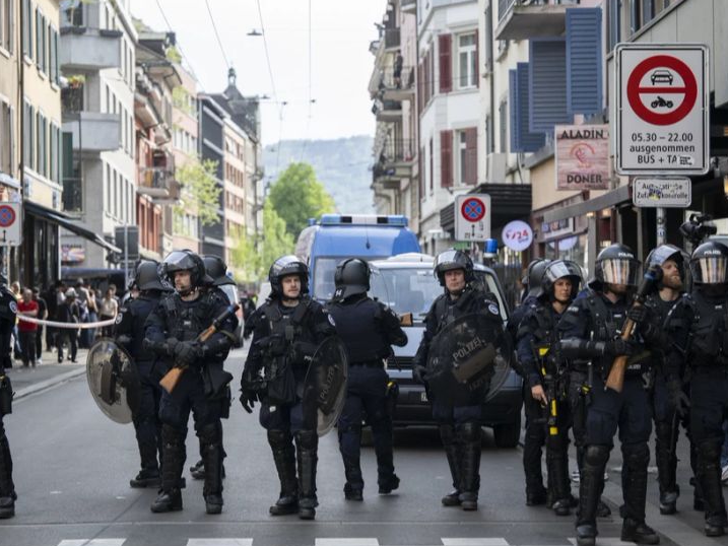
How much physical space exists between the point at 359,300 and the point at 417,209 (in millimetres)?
49947

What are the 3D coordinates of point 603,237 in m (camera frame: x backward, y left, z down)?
(-27.44, -4.13, -0.60)

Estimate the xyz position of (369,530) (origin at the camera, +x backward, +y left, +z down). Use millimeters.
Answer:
(-10268, -33, 1664)

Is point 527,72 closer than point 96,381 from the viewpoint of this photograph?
No

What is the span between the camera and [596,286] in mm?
9987

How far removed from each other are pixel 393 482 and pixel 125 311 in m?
2.57

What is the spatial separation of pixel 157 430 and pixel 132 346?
72cm

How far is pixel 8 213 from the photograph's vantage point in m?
25.1

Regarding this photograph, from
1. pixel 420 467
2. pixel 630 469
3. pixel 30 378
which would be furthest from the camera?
pixel 30 378

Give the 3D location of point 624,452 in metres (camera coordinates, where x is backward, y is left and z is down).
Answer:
(-9.70, -1.59, 1.09)

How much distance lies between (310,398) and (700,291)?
283cm

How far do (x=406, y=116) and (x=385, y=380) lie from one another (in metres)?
55.4

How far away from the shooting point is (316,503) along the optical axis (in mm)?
10825

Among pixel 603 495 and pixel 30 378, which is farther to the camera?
pixel 30 378

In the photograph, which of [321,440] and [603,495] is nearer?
[603,495]

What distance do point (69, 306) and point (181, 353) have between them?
25.3m

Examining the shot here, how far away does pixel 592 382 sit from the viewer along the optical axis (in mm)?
9694

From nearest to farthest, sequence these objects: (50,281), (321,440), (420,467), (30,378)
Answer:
(420,467)
(321,440)
(30,378)
(50,281)

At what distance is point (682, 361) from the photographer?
1005 cm

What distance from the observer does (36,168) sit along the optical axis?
138 feet

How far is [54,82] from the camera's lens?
45.0 m

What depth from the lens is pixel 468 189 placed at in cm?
4982

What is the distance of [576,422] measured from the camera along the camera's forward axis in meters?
10.1
